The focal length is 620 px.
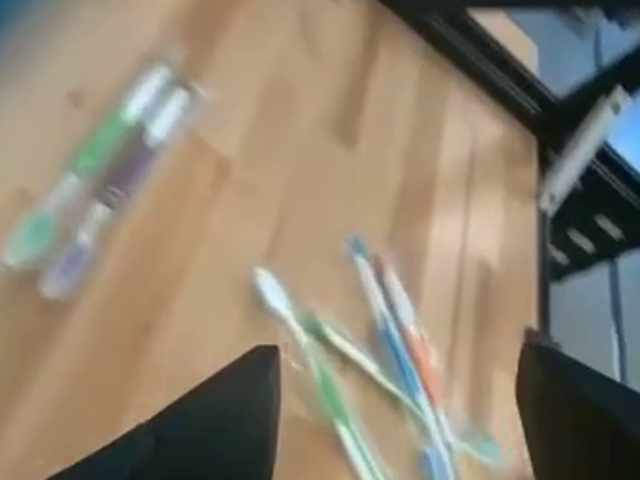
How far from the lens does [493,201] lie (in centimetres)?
60.5

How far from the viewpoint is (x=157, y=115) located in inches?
15.96

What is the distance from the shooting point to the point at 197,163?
408 millimetres

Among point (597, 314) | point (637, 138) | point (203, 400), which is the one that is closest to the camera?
point (203, 400)

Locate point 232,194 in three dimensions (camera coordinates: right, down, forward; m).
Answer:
(-0.057, -0.030, 0.414)

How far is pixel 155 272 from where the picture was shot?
357 millimetres

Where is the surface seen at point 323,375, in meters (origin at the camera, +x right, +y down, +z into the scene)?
(0.003, 0.087, 0.394)

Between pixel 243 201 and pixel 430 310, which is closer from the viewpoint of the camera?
pixel 243 201

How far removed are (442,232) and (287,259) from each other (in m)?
0.17

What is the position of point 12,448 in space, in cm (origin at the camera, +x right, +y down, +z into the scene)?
(-13.7, 9.3, 27.9)

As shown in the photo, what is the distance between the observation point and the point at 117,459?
6.4 cm

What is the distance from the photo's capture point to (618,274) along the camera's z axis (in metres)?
2.52

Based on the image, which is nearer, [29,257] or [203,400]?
[203,400]

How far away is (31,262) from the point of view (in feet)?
1.05

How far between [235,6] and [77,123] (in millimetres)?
187

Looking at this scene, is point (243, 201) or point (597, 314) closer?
point (243, 201)

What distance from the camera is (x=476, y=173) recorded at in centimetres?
60.6

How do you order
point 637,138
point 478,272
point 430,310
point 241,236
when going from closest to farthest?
point 241,236 < point 430,310 < point 478,272 < point 637,138

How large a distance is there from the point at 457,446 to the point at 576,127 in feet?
1.36

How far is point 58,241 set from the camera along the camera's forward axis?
33.2cm

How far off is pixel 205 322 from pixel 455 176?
12.28 inches

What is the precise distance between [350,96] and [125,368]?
0.31 m

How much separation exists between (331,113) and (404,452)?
271 millimetres
